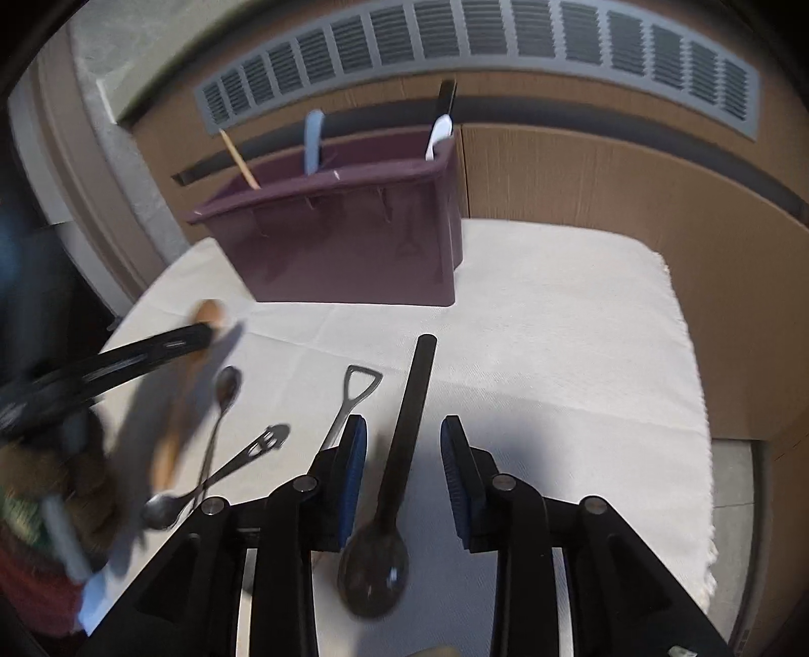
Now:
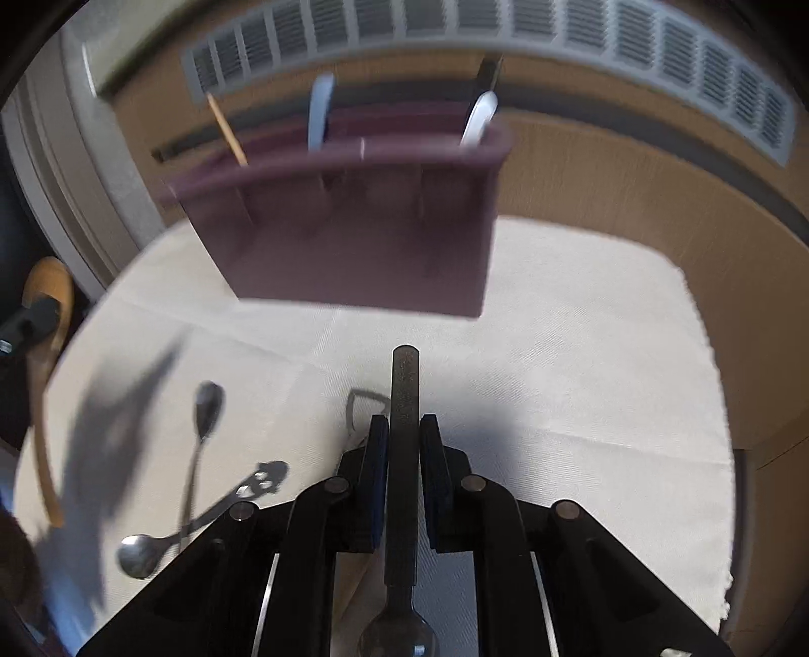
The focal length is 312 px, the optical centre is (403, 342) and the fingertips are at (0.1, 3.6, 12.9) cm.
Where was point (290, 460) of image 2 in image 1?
[293, 422]
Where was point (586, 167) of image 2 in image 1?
[553, 165]
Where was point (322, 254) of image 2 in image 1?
[319, 259]
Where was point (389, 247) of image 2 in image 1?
[369, 250]
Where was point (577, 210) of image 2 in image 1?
[550, 207]
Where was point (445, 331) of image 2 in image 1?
[424, 319]
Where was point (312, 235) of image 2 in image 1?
[309, 245]
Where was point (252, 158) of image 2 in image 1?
[261, 182]
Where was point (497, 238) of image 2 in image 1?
[470, 238]
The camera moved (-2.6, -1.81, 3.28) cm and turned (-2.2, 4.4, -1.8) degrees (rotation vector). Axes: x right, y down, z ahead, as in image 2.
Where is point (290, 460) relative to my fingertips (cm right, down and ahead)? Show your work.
In image 1: (293, 422)
Lens distortion: too large to triangulate
Depth ≈ 13.6 cm
Right of the camera ≈ -5.4 cm
Down from the camera ≈ 5.7 cm
Offset = (right, down, depth) − fingertips = (-5.4, 5.7, 13.6) − (0.1, 3.6, 12.9) = (-5.5, 2.1, 0.7) cm
If I closed now, would that point be between the fingertips? no
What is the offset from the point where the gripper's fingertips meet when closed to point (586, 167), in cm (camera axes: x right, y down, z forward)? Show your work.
In image 1: (553, 165)
Lens distortion: too large to triangulate
Depth ≈ 18.7 cm
Right of the camera ≈ 14.6 cm
Down from the camera ≈ -14.0 cm
Offset = (right, down, depth) − fingertips = (14.6, -14.0, 18.7) − (0.1, 3.6, 12.9) = (14.5, -17.6, 5.8) cm
If I closed now, would that point be between the fingertips? no
